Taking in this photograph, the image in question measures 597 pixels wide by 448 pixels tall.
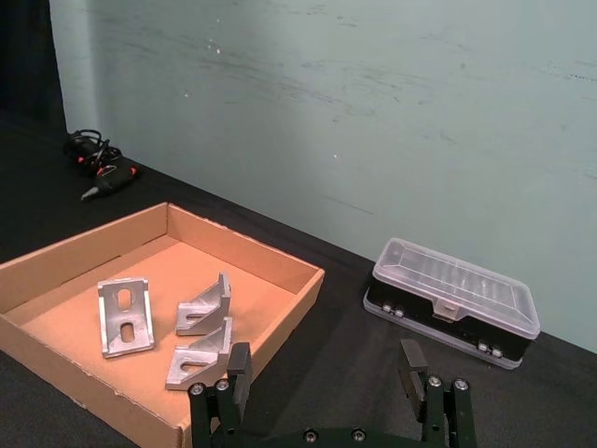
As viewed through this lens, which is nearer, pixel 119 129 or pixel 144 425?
pixel 144 425

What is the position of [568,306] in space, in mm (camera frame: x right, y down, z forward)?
(464, 141, 624)

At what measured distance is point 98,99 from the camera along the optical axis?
3.388 ft

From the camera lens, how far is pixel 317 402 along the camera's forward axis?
269 mm

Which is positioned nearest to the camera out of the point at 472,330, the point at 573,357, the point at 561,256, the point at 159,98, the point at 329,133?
the point at 472,330

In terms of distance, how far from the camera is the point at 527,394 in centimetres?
32.1

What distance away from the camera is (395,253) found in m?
0.39

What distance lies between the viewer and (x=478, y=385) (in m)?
0.32

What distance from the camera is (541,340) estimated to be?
39.7 cm

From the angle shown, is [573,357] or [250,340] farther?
[573,357]

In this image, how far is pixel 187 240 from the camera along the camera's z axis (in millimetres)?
418

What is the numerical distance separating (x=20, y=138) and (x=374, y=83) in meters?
0.61

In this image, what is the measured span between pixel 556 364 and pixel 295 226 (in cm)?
56.5

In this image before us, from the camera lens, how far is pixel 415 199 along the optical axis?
2.270 feet

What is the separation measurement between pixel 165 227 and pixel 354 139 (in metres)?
0.42

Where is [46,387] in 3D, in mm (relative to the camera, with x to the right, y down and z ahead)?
(-164, 106, 237)

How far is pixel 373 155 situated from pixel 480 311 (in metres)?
0.43

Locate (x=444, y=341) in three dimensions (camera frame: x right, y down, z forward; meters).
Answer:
(0.143, 0.113, 0.355)

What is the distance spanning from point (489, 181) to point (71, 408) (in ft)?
2.10

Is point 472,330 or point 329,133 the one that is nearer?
point 472,330

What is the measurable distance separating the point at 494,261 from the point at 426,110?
29.7cm

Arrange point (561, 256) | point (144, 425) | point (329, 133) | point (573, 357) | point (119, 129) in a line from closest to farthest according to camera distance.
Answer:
point (144, 425), point (573, 357), point (561, 256), point (329, 133), point (119, 129)

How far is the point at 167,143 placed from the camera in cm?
95.7
